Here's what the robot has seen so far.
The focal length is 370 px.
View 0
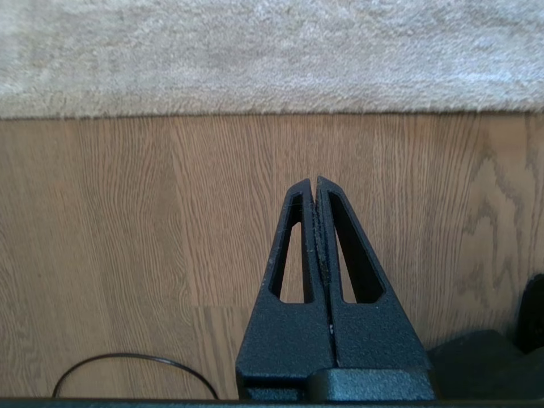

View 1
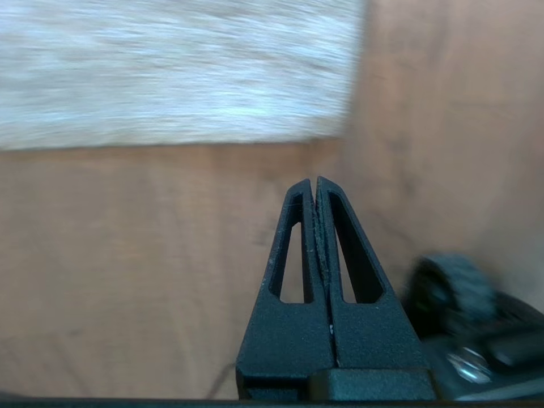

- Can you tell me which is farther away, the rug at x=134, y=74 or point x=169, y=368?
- Point x=169, y=368
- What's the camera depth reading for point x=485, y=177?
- 20.9 in
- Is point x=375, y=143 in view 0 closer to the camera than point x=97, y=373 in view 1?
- Yep
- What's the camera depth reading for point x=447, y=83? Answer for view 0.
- 16.2 in
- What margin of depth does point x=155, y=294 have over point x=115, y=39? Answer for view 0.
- 4.8 in
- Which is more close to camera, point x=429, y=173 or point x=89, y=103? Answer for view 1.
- Point x=89, y=103
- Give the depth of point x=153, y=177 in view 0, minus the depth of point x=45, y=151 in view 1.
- 3.3 in
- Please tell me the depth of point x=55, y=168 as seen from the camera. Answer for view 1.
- 16.5 in
